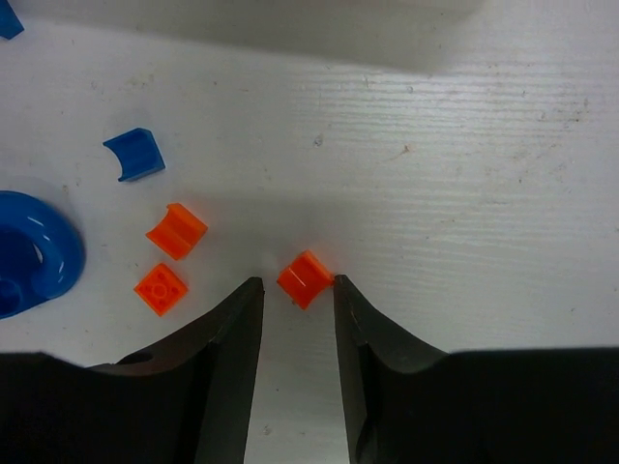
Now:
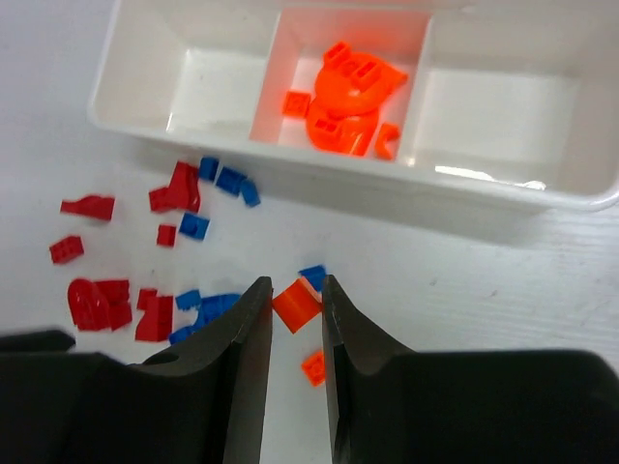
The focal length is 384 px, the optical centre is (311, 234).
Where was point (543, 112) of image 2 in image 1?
out of view
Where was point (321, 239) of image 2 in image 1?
[138, 84]
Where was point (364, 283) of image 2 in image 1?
[214, 151]
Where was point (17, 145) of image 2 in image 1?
out of view
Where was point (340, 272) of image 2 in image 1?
[176, 136]
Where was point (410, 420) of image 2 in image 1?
on the gripper
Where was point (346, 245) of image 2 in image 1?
[180, 91]
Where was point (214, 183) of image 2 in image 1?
out of view
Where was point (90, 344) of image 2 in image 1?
out of view
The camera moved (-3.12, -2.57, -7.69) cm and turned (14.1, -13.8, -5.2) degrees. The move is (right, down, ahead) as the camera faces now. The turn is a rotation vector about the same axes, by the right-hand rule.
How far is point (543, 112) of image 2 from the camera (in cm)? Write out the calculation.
Match in image 1: out of view, so can't triangulate
Depth ≈ 20.8 cm
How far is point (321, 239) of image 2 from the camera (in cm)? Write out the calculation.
Match in image 1: (138, 84)
Lens distortion: small
Without the rotation = (138, 84) rotated by (-14.1, 13.8, 5.2) degrees = (256, 183)
Parallax in x = 256 − 321 = -65 px
Pixels from centre = 256 − 311 = -55 px
Depth = (focal length × move right − pixels from centre × move ahead) / parallax = (384 × (-3.12) − (-55) × (-7.69)) / (-65) = (-1198.08 − 422.95) / (-65) = -1621.03 / (-65) = 24.9 cm
